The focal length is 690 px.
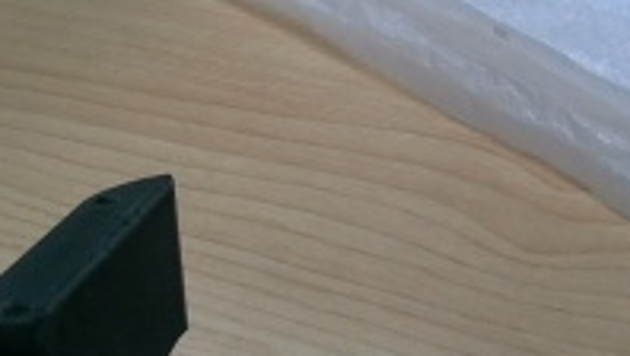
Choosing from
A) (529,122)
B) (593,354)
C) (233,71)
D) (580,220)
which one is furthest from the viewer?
(233,71)

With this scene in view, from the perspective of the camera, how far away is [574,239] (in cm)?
17.7

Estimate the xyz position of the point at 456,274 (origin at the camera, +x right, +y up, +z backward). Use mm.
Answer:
(37, -25, -175)

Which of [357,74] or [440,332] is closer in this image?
[440,332]

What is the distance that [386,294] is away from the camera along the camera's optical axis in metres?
0.174

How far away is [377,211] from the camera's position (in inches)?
7.69

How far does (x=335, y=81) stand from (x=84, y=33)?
11.6cm

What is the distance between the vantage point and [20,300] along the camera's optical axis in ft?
0.222

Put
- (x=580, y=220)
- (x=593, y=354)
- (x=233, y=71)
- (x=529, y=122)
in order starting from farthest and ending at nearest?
1. (x=233, y=71)
2. (x=529, y=122)
3. (x=580, y=220)
4. (x=593, y=354)

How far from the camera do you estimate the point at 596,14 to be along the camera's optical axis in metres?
0.251

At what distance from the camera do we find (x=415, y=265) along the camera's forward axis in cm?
17.9

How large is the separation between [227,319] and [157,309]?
0.288ft

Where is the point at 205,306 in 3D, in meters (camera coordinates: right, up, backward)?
(-0.027, -0.033, -0.180)

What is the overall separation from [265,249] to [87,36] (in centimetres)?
14.9

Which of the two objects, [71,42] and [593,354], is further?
[71,42]

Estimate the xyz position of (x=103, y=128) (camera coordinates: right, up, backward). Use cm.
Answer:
(-7.1, 1.7, -24.2)

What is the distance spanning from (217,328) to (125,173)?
72 millimetres

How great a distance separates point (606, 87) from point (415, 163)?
71 mm

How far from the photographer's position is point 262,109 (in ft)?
0.781

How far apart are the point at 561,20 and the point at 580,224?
0.336 feet

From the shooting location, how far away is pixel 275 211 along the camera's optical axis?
202 mm

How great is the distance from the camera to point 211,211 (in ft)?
0.675

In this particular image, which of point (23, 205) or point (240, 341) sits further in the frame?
point (23, 205)
